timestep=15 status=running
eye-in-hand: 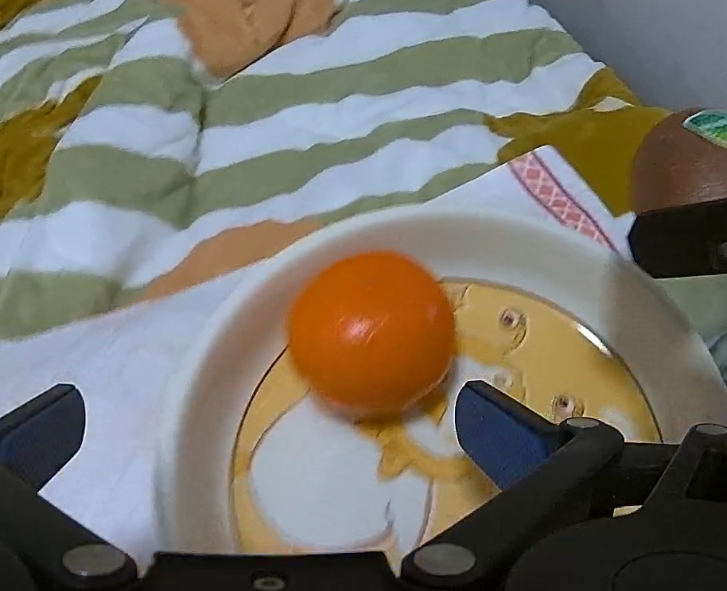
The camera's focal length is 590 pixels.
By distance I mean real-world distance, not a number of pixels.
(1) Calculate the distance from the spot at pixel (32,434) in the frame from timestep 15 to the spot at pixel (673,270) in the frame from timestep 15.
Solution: roughly 160 mm
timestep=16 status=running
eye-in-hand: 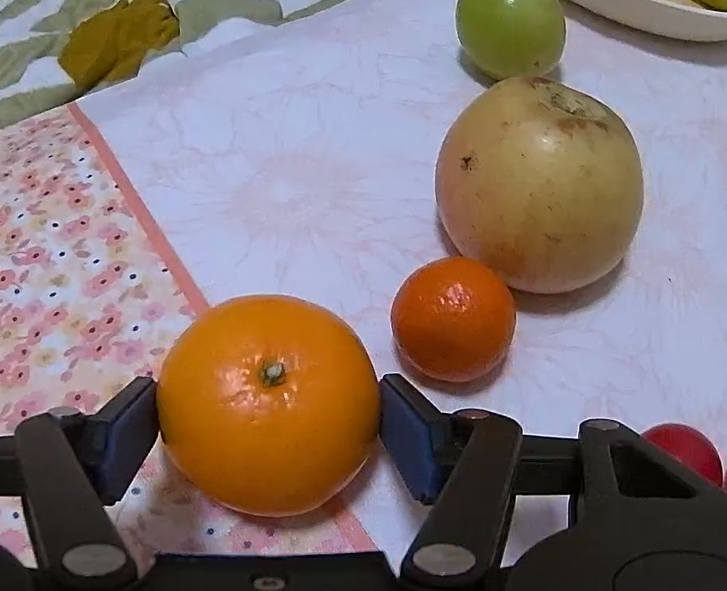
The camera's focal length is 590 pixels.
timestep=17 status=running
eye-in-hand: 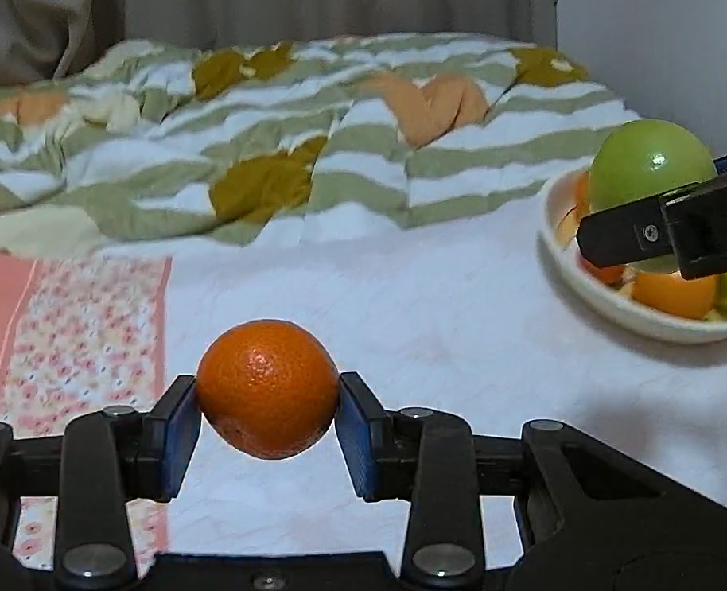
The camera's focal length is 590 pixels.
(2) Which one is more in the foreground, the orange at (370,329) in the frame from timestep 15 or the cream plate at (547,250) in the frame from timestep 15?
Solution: It looks like the orange is nearer.
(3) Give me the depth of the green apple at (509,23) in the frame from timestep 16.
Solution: Somewhere near 236 mm.
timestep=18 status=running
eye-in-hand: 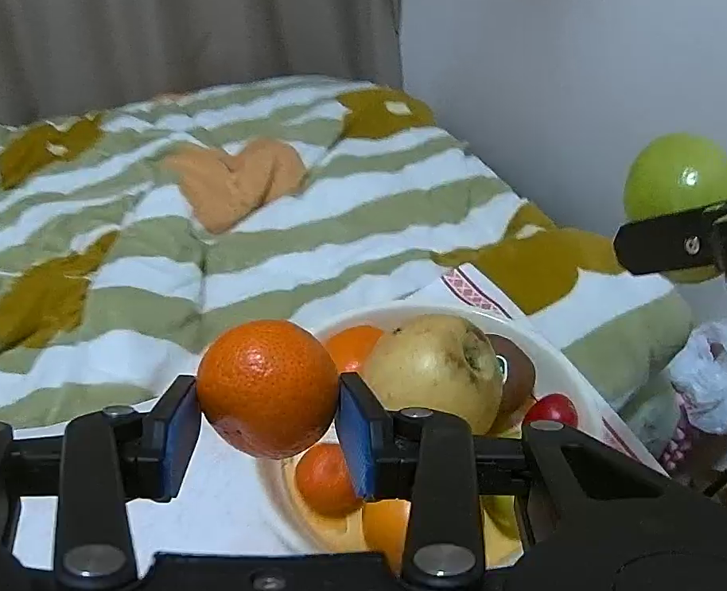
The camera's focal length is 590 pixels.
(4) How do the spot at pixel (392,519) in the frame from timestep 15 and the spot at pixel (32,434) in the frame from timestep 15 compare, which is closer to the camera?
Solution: Pretty sure it's the spot at pixel (32,434) in the frame from timestep 15.
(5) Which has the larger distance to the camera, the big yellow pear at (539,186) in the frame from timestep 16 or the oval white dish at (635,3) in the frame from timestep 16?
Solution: The oval white dish is further away.
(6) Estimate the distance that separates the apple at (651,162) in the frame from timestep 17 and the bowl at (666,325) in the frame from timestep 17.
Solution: roughly 172 mm
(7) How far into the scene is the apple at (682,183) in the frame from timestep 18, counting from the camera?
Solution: Close to 180 mm.
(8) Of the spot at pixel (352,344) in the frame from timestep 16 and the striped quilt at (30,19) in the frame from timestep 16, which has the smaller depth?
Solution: The spot at pixel (352,344) in the frame from timestep 16.
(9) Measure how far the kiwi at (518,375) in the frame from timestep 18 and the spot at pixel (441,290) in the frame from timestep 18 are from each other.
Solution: It comes to 140 mm.
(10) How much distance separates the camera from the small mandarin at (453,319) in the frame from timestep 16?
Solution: Around 163 mm.
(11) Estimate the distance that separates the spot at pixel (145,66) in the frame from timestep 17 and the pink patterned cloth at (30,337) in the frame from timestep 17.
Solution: Looks like 945 mm.
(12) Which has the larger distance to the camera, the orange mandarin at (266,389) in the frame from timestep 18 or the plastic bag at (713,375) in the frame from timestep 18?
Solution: The more distant is the plastic bag.
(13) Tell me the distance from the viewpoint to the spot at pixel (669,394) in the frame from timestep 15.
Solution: Somewhere near 208 mm.
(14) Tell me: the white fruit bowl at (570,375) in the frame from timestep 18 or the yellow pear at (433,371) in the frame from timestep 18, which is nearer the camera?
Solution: Pretty sure it's the yellow pear.
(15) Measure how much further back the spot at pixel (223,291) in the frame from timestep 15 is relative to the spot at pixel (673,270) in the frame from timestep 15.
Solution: It's 125 mm farther away.
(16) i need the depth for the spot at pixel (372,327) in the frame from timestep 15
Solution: The camera is 189 mm from the spot at pixel (372,327) in the frame from timestep 15.
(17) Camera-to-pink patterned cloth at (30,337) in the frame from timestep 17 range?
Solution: It's 357 mm away.
